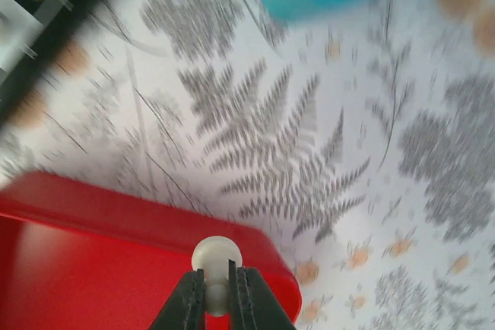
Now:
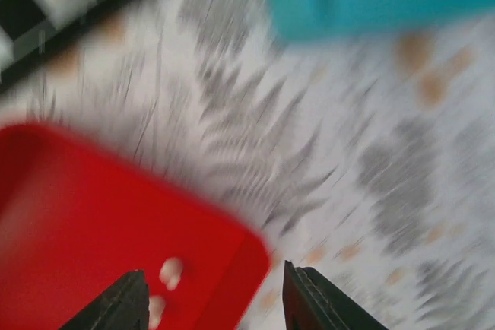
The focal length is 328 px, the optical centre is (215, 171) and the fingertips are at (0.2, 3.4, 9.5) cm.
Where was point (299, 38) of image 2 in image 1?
[300, 14]
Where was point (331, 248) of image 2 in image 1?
[378, 245]
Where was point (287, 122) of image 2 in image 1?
[305, 113]
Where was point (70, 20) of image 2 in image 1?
[18, 57]
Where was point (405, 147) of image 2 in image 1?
[460, 113]
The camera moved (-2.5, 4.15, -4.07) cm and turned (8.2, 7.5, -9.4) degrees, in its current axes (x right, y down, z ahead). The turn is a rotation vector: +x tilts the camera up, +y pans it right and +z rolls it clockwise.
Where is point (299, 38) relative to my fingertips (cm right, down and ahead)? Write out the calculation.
Same point in image 1: (300, 14)
Lens distortion: small
Without the rotation = (300, 14) rotated by (-8.2, -7.5, 9.4) degrees = (271, 83)
Shift in y = 83 - 38 = 45 px
Pixels from centre = 83 - 171 = -88 px
Depth = (focal length × move down - pixels from centre × move ahead) / shift = (328 × 4.15 - (-88) × (-4.07)) / 45 = (1361.2 - 358.16) / 45 = 1003.04 / 45 = 22.3 cm
Right of the camera = (x - centre x) × depth / focal length = (299 - 215) × 22.3 / 328 = 5.7 cm
Down from the camera = (y - centre y) × depth / focal length = (38 - 171) × 22.3 / 328 = -9.0 cm
Offset = (right, down, depth) - fingertips = (5.7, -9.0, 22.3) - (0.2, 3.4, 9.5) = (5.5, -12.4, 12.8) cm
Between the fingers? no
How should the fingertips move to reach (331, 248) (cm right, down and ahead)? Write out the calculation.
Same point in image 1: (378, 245)
Lens distortion: small
Without the rotation = (378, 245) rotated by (-8.2, -7.5, 9.4) degrees = (316, 313)
Shift in y = 313 - 248 = 65 px
Pixels from centre = 313 - 171 = 142 px
Depth = (focal length × move down - pixels from centre × move ahead) / shift = (328 × 4.15 - 142 × (-4.07)) / 65 = (1361.2 - (-577.94)) / 65 = 1939.14 / 65 = 29.8 cm
Right of the camera = (x - centre x) × depth / focal length = (331 - 215) × 29.8 / 328 = 10.5 cm
Down from the camera = (y - centre y) × depth / focal length = (248 - 171) × 29.8 / 328 = 7.0 cm
Offset = (right, down, depth) - fingertips = (10.5, 7.0, 29.8) - (0.2, 3.4, 9.5) = (10.3, 3.6, 20.3) cm
Between the fingers? no
